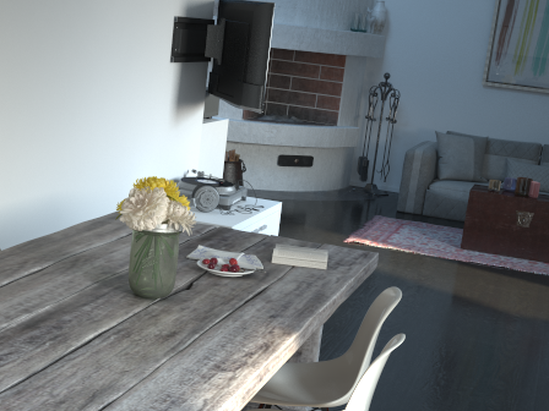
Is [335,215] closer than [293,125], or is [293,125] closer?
[335,215]

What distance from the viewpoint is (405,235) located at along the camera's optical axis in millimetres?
9197

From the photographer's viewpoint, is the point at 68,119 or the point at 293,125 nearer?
the point at 68,119

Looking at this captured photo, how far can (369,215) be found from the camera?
9.99 metres

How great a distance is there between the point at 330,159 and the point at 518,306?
4341 millimetres

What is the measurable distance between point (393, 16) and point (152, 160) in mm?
5687

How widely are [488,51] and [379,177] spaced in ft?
5.59

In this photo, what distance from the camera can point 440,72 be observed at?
37.4 ft

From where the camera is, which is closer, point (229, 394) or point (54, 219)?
point (229, 394)

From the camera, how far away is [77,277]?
3.44 m

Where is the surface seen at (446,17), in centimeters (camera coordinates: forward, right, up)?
(1132, 175, 190)

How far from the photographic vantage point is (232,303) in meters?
3.34

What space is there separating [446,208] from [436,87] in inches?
67.3

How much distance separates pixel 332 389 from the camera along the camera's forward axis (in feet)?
12.4

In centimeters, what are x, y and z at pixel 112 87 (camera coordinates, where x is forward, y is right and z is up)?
(567, -84, 61)

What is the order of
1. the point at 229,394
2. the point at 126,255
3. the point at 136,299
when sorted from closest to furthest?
the point at 229,394 → the point at 136,299 → the point at 126,255

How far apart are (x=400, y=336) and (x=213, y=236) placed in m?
1.35

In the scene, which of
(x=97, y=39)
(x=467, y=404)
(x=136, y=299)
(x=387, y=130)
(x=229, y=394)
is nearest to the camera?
(x=229, y=394)

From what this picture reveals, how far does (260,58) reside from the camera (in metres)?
6.42

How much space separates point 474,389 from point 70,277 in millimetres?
2574

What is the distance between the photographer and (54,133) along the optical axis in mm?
5106

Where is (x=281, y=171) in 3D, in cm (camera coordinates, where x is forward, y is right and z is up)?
(1085, 7, 33)

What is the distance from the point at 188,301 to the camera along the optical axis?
330 cm
